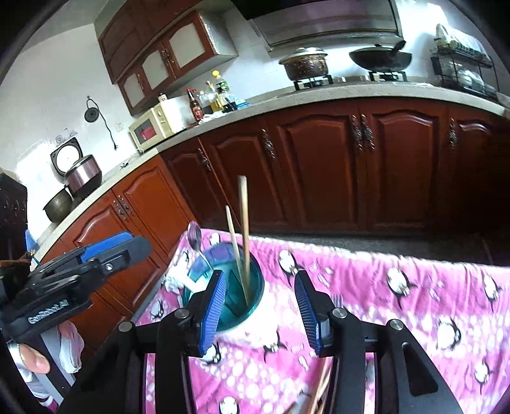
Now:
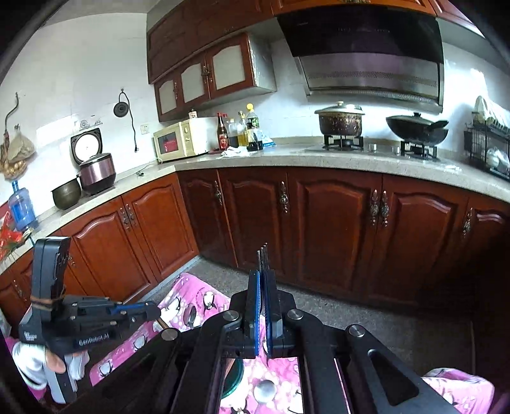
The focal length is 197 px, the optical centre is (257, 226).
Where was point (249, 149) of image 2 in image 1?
[224, 111]
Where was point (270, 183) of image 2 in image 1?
[252, 135]
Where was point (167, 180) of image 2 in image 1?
[152, 163]
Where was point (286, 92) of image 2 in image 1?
[247, 55]
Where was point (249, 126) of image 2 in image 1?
[219, 91]
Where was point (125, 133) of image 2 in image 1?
[101, 135]
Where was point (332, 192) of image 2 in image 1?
[313, 127]
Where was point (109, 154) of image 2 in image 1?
[90, 155]
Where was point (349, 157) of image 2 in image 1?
[321, 90]
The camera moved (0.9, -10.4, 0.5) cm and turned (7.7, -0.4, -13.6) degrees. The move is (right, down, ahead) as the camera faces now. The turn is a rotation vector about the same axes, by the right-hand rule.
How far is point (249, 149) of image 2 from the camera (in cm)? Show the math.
In image 1: (224, 111)
Lens distortion: too large to triangulate
Depth ≈ 105.8 cm
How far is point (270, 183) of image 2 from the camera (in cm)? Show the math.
In image 1: (252, 135)
Lens distortion: too large to triangulate
Depth ≈ 88.1 cm
